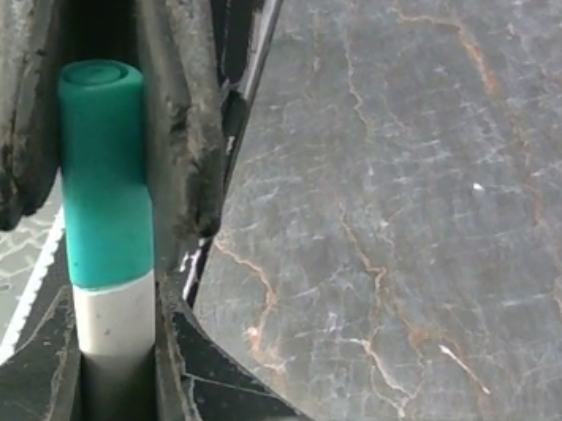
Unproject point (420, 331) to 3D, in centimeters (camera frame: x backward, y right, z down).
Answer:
(-39.7, 7.3, 6.6)

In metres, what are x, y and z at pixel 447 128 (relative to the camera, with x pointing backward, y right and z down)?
(-0.481, 0.105, -0.053)

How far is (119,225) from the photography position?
0.312ft

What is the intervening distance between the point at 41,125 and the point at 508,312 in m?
0.352

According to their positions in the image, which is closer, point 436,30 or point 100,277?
point 100,277

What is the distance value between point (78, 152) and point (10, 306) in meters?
0.421

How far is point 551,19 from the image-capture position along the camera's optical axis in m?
0.519

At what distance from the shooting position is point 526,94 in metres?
0.483

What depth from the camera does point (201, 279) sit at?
44.9cm

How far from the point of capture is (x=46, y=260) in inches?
19.12

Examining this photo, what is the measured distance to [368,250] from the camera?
0.437 meters

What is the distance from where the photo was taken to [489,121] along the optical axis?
47.7cm

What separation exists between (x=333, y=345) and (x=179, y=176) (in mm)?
334

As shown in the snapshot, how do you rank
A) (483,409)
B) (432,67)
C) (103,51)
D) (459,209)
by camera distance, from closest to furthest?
(103,51) → (483,409) → (459,209) → (432,67)

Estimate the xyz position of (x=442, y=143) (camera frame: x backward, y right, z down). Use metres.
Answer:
(-0.474, 0.100, -0.043)

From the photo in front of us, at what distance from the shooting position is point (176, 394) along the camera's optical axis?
8.5 centimetres

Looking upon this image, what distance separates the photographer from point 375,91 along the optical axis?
1.696 feet

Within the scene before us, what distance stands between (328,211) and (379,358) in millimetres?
108

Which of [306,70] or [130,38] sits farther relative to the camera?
[306,70]

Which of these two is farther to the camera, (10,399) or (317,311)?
(317,311)

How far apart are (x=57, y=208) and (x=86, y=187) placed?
0.449 metres

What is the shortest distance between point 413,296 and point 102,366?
0.326 metres

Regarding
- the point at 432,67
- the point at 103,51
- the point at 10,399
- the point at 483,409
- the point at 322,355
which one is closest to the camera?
the point at 10,399
